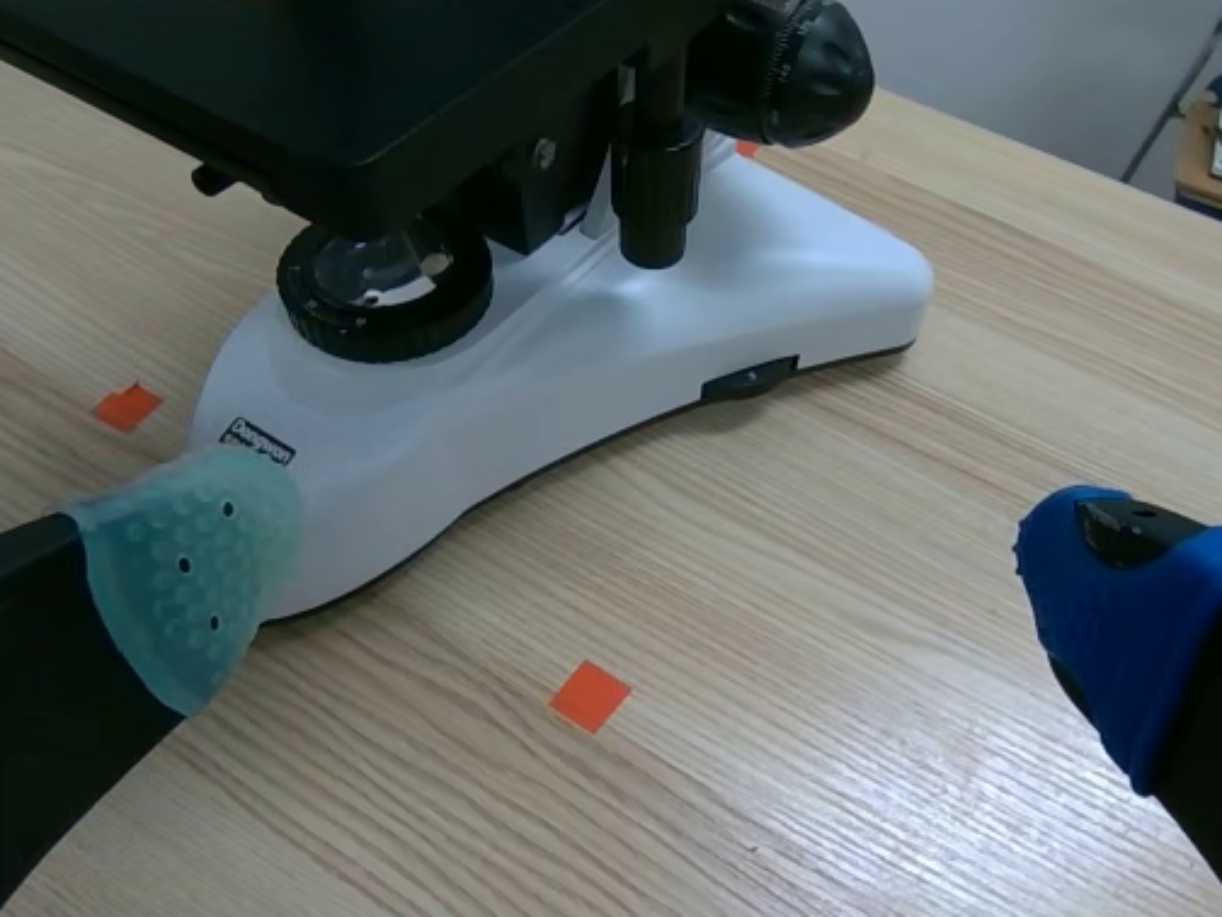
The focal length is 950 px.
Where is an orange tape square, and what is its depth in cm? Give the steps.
Location: (587, 697)
Endpoints: (569, 721), (609, 672)
Size in pixels = √((609 − 569)² + (721 − 672)²) = 63 px
Physical size ≈ 2.0 cm
Depth = focal length × physical size / size in pixels = 950 × 2.0 / 63 = 30.2 cm
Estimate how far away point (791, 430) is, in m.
0.384
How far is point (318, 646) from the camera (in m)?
0.311
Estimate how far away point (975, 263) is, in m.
0.454
